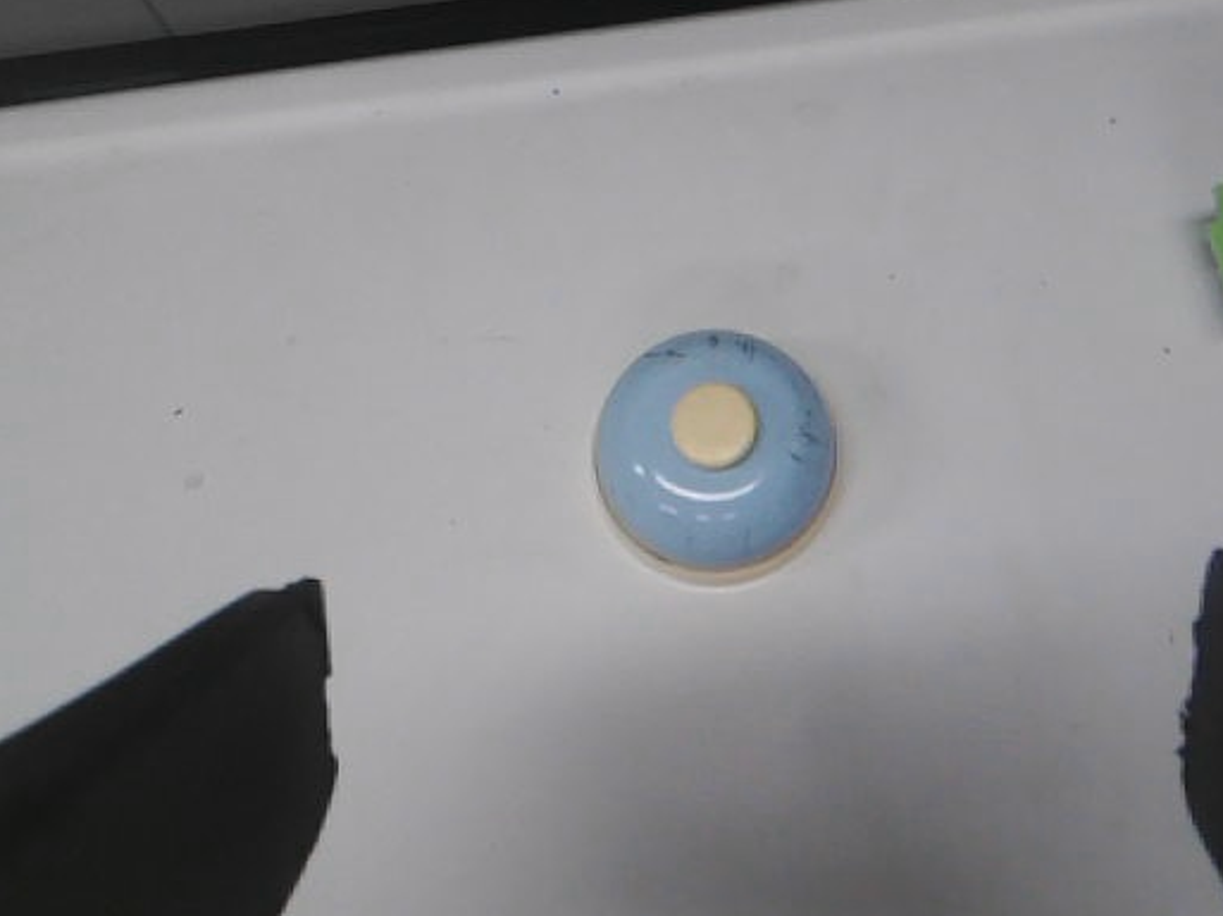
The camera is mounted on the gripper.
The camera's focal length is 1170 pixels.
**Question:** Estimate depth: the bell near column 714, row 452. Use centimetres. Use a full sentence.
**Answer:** The range from the camera to the bell near column 714, row 452 is 26.9 centimetres.

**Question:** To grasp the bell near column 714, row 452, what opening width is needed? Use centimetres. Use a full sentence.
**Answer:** In reality, the bell near column 714, row 452 is 6.0 centimetres wide.

